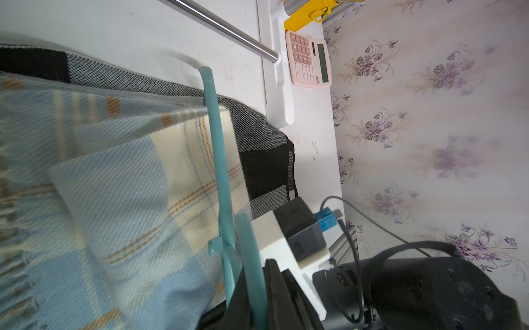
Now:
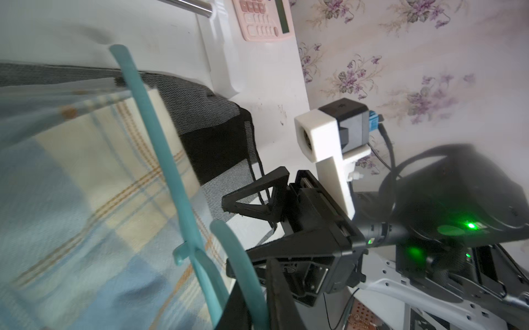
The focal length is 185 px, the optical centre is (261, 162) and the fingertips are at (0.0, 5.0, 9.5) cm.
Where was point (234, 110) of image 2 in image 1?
[282, 139]
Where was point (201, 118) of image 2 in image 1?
[257, 141]
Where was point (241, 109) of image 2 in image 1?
[287, 139]
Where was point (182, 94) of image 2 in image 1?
[248, 118]
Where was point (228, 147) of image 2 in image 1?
[273, 170]
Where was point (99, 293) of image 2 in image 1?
[159, 285]
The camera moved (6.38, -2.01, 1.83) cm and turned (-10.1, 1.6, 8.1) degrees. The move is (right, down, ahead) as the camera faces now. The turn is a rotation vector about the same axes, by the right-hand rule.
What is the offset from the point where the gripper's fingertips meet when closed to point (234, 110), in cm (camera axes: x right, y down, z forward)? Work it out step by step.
Same point in image 1: (282, 139)
Lens distortion: small
Without the rotation = (282, 139) rotated by (10.1, -1.6, -8.1) degrees = (272, 102)
Disparity in x = 272 − 234 = 38 px
Pixels from centre = 272 − 261 = 11 px
Depth = (focal length × move right − pixels from centre × move ahead) / disparity = (185 × 6.38 − 11 × 1.83) / 38 = (1180.3 − 20.13) / 38 = 1160.17 / 38 = 30.5 cm
Right of the camera ≈ -4.5 cm
Down from the camera ≈ -8.1 cm
Offset = (right, down, depth) − fingertips = (-4.5, -8.1, 30.5) − (0.0, 5.0, 9.5) = (-4.5, -13.1, 21.0) cm
Between the fingers? no
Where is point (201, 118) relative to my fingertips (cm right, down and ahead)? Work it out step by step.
Same point in image 1: (257, 141)
Lens distortion: small
Without the rotation = (257, 141) rotated by (10.1, -1.6, -8.1) degrees = (246, 108)
Disparity in x = 246 − 201 = 45 px
Pixels from centre = 246 − 261 = -15 px
Depth = (focal length × move right − pixels from centre × move ahead) / disparity = (185 × 6.38 − (-15) × 1.83) / 45 = (1180.3 − (-27.45)) / 45 = 1207.75 / 45 = 26.8 cm
Right of the camera ≈ -8.7 cm
Down from the camera ≈ -6.0 cm
Offset = (right, down, depth) − fingertips = (-8.7, -6.0, 26.8) − (0.0, 5.0, 9.5) = (-8.7, -11.0, 17.3) cm
Between the fingers? no
